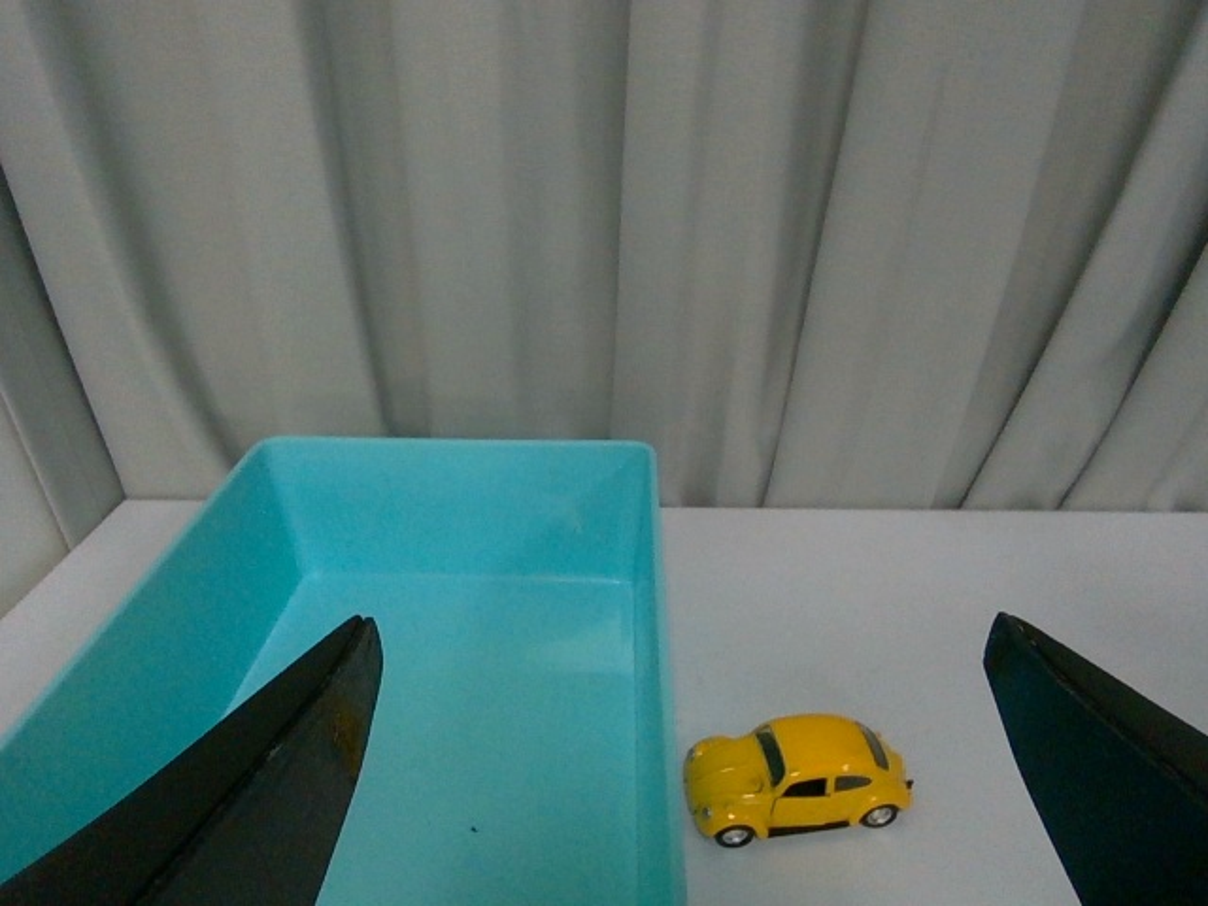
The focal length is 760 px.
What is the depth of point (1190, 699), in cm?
42.6
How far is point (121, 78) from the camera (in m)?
0.409
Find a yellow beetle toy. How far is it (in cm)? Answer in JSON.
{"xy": [797, 778], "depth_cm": 33.1}
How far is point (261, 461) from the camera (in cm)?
44.4
